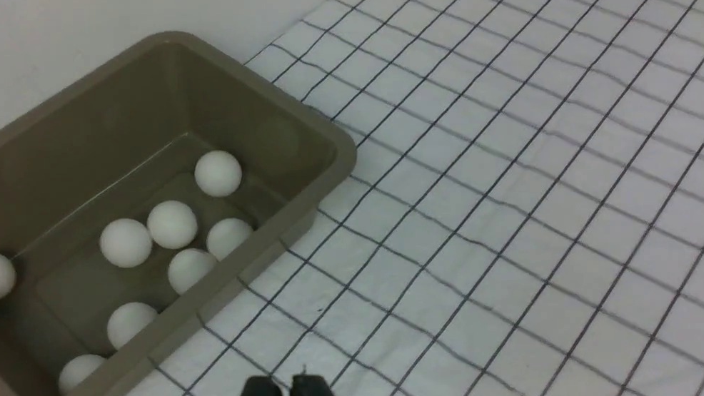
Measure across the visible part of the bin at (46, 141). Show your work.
Actual span ≈ 20.9 cm
Edge pixels: (29, 112), (211, 317)
Span in the image = √((211 - 29)² + (317 - 112)²) = 274 px
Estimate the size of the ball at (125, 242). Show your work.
Actual span ≈ 4.1 cm
Edge pixels: (107, 224), (144, 261)
Span in the image = √((144 - 107)² + (261 - 224)²) = 52 px
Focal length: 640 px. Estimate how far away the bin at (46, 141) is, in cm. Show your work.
Depth = focal length · actual span / span in the image = 640 · 20.9 / 274 = 48.8 cm
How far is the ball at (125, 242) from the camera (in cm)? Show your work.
Depth = focal length · actual span / span in the image = 640 · 4.1 / 52 = 50.5 cm
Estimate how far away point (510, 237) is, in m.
0.500
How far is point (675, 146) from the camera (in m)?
0.528
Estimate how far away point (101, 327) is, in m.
0.505
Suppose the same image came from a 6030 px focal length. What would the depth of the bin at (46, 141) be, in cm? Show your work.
Depth = focal length · actual span / span in the image = 6030 · 20.9 / 274 = 460.0 cm
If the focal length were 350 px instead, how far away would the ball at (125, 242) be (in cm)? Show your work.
Depth = focal length · actual span / span in the image = 350 · 4.1 / 52 = 27.6 cm
